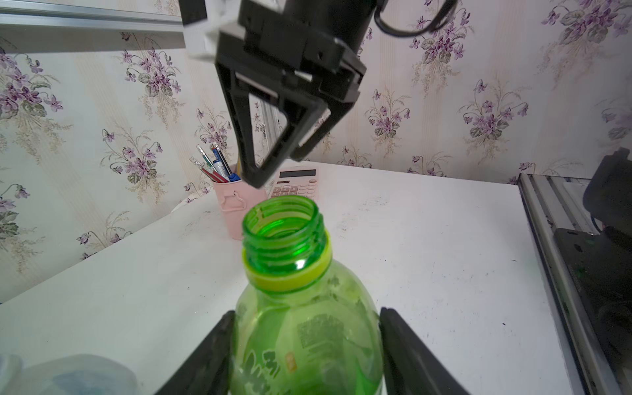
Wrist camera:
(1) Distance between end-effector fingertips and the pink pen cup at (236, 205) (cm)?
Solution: Approximately 32.7 cm.
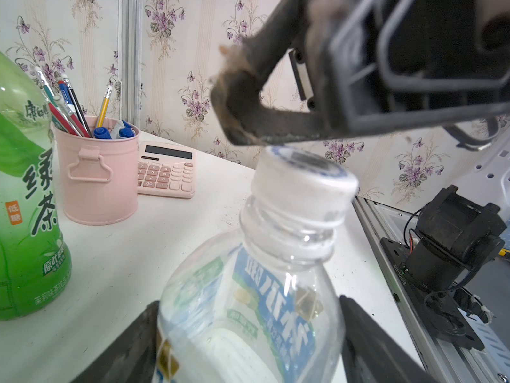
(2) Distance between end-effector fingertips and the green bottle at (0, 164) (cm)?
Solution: Approximately 17.3 cm.
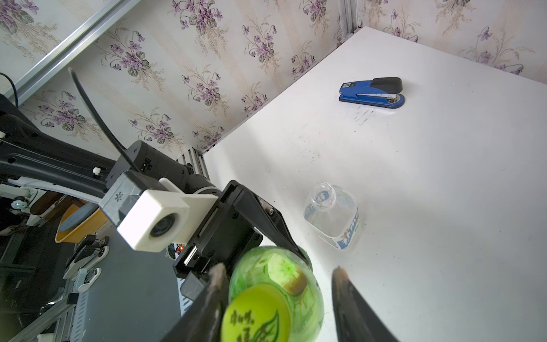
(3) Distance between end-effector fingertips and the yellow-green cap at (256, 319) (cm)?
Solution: Approximately 2.1 cm.
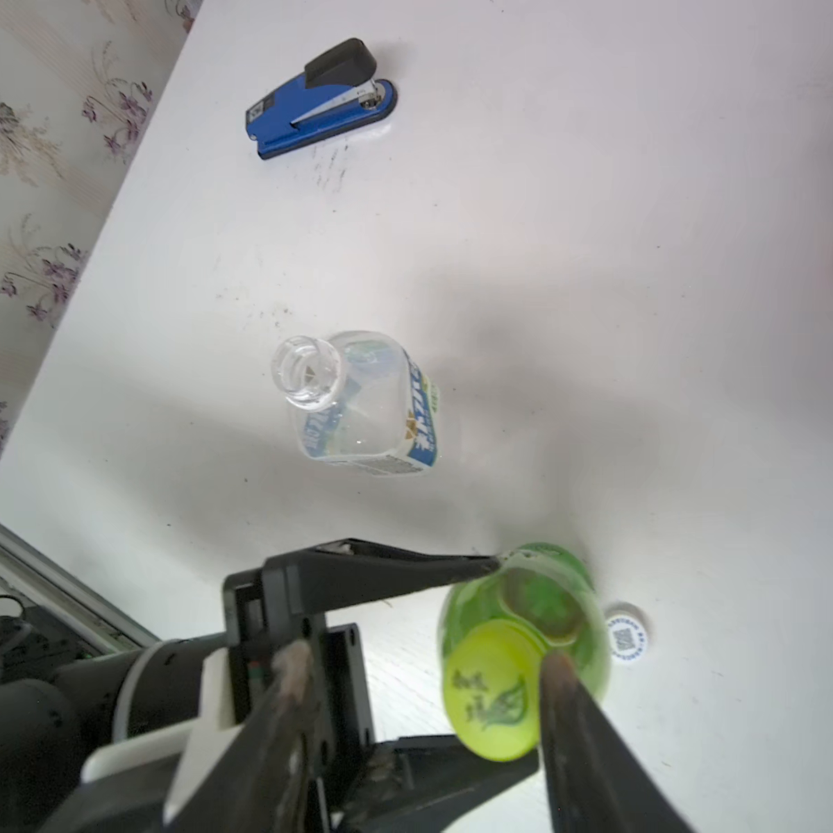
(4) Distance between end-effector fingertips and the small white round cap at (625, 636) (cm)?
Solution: Approximately 27.2 cm.
